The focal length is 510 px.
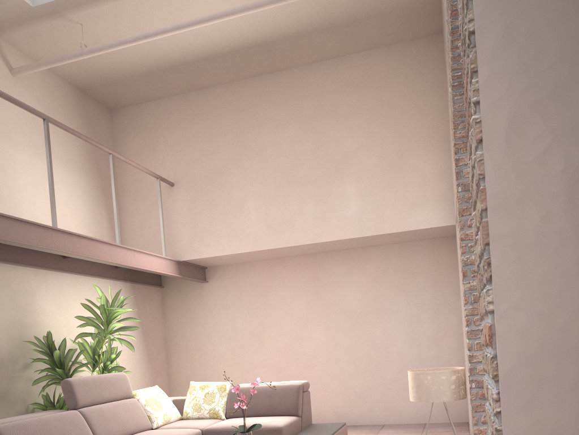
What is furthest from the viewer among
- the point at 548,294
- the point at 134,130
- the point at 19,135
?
the point at 134,130

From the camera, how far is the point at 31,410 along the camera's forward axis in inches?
185

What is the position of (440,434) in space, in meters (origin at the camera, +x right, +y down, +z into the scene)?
(1.62, 2.27, 5.10)

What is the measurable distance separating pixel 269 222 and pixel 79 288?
2.26 meters

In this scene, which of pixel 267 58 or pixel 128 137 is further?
pixel 128 137

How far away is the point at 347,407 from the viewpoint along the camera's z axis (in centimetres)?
616

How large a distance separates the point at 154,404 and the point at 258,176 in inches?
116

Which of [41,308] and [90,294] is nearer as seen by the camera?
[41,308]

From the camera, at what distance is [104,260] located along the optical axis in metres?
5.08

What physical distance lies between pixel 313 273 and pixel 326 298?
37 centimetres

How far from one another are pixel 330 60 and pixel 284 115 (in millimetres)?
767

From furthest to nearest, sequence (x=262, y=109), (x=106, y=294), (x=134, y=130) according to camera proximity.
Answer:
(x=134, y=130)
(x=262, y=109)
(x=106, y=294)

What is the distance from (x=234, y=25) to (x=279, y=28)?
45 centimetres

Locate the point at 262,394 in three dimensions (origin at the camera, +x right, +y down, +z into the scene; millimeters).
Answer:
(-282, 1741, 4932)

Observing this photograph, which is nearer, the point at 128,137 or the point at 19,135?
the point at 19,135

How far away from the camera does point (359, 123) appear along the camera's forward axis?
6.17 m

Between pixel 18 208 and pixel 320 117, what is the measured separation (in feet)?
10.9

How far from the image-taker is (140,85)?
22.0 feet

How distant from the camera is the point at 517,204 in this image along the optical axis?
3.76ft

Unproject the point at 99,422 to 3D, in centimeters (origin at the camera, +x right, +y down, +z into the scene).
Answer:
(-158, 165, 401)

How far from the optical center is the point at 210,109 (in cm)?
680

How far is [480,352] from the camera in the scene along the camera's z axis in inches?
123

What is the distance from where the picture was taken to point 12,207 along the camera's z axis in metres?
5.27
